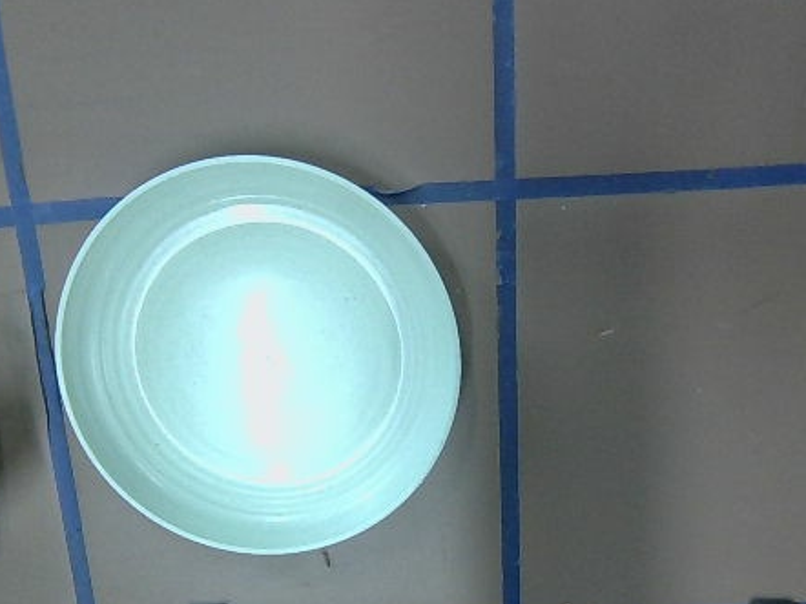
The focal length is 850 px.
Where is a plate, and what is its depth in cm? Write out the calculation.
Pixel: (258, 351)
Edge pixels: (207, 161), (309, 551)
Size in pixels = √((309 - 207)² + (551 - 161)²) = 403 px
Physical size ≈ 19.8 cm
Depth = focal length × physical size / size in pixels = 850 × 19.8 / 403 = 41.8 cm
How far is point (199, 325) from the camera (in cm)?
42.8
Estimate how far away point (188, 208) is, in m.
0.405
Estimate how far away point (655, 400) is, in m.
0.443
